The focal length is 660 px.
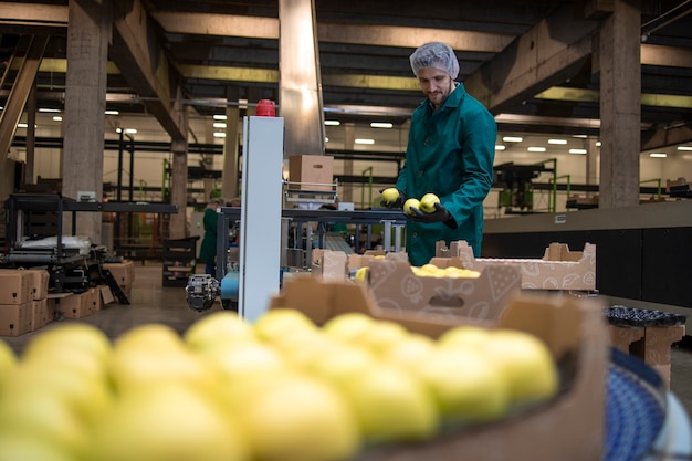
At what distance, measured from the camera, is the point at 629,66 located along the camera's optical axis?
28.8 ft

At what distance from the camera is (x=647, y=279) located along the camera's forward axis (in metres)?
6.53

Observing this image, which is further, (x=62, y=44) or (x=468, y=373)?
(x=62, y=44)

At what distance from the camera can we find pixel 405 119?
20.1 meters

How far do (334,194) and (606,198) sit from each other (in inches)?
231

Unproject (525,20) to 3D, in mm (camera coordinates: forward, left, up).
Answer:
(9992, -2710, 3169)

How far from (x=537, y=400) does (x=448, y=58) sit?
2229 mm

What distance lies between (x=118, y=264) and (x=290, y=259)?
435 centimetres

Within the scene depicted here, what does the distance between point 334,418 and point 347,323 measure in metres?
0.37

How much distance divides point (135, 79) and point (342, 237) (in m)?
5.73

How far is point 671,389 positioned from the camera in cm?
418

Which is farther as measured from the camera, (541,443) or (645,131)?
(645,131)

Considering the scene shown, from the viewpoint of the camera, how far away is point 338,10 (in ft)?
31.8

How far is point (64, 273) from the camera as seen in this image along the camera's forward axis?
23.3 feet

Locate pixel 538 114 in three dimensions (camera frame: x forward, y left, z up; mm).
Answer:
(16141, -4702, 2829)

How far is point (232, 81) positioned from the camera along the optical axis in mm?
13938

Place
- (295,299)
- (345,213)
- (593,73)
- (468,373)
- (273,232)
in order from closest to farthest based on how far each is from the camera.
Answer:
1. (468,373)
2. (295,299)
3. (273,232)
4. (345,213)
5. (593,73)

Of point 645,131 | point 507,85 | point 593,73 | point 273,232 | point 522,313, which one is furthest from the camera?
point 645,131

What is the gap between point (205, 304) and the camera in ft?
12.2

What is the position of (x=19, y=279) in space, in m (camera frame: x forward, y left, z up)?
(5.62, 2.77, -0.41)

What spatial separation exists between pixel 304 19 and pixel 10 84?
22.0ft

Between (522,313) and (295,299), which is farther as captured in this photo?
(295,299)

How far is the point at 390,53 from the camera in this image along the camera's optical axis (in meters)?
11.9
